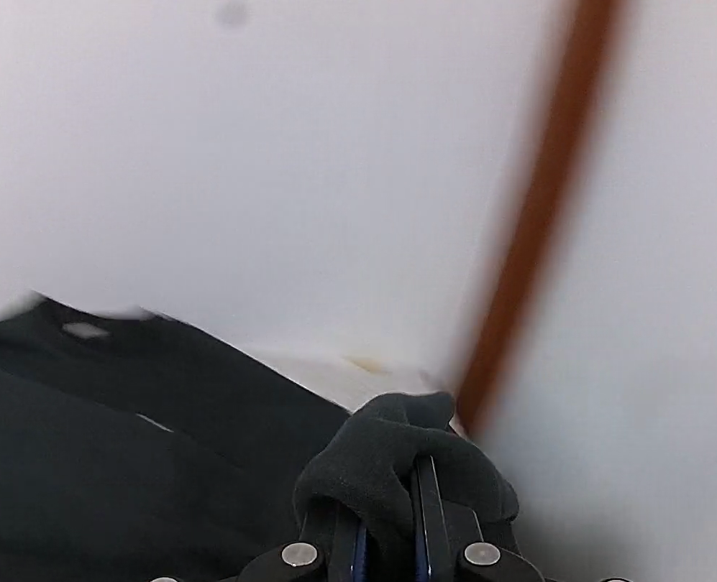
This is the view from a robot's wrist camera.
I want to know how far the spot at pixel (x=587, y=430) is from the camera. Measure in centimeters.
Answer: 40.1 cm
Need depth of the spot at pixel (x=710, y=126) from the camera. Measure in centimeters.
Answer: 29.1 cm
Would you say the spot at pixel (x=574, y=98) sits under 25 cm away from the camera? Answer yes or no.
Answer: No
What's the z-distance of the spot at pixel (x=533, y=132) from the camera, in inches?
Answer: 20.0 in
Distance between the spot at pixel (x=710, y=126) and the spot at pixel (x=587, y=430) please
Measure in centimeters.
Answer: 33.3 cm
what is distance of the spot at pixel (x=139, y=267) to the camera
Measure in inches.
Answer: 20.4 in
